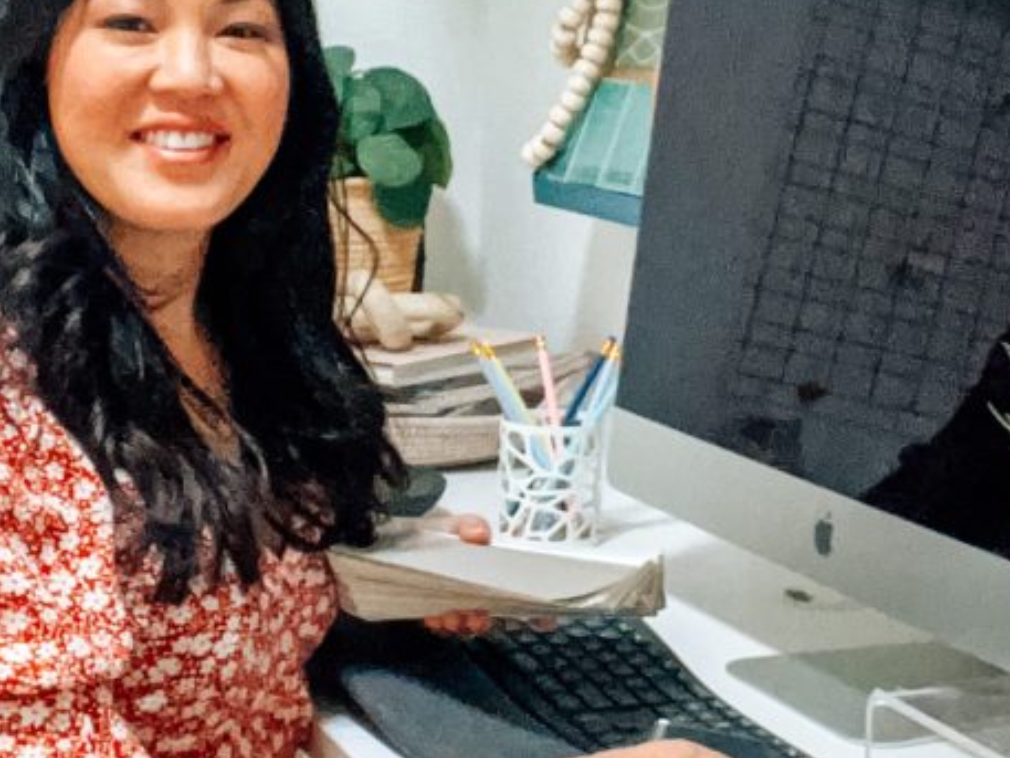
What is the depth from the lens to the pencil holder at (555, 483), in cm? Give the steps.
Opposite edges: (548, 422), (548, 546)
Real size across the line of sight: about 8.7 cm
Apparent size = 546 - 422 = 124 px
Focal length: about 2290 px
Depth = focal length * real size / apparent size = 2290 * 8.7 / 124 = 160.7 cm
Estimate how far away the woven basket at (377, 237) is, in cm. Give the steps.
Opposite edges: (352, 177), (352, 293)
Real size across the line of sight: about 11.7 cm
Apparent size = 293 - 177 = 116 px
Depth = focal length * real size / apparent size = 2290 * 11.7 / 116 = 231.0 cm
